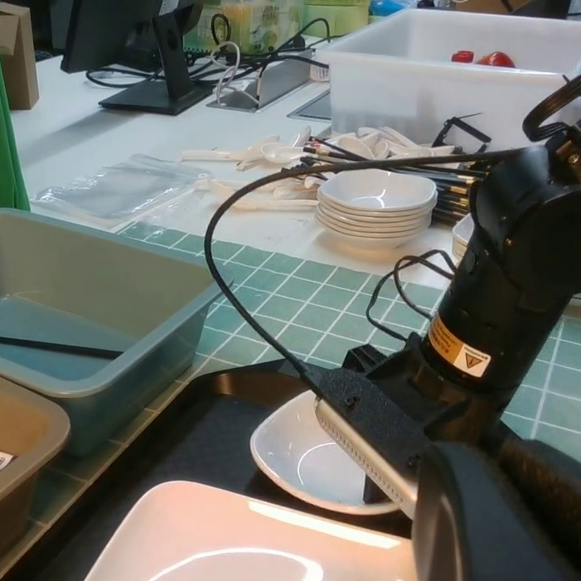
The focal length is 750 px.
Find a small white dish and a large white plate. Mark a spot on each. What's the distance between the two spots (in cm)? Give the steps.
Small white dish: pixel (298, 454), depth ≈ 55.0 cm
Large white plate: pixel (213, 544), depth ≈ 49.5 cm
Offset in the image plane ≈ 8.0 cm
Depth offset = 55.0 - 49.5 = 5.5 cm
Total distance = sqrt(offset in the image plane^2 + depth offset^2) = sqrt(8.0^2 + 5.5^2) = 9.7 cm
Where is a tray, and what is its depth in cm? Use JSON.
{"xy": [191, 448], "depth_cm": 58.5}
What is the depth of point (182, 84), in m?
1.492
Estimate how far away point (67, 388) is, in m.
0.508
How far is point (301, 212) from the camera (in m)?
1.004
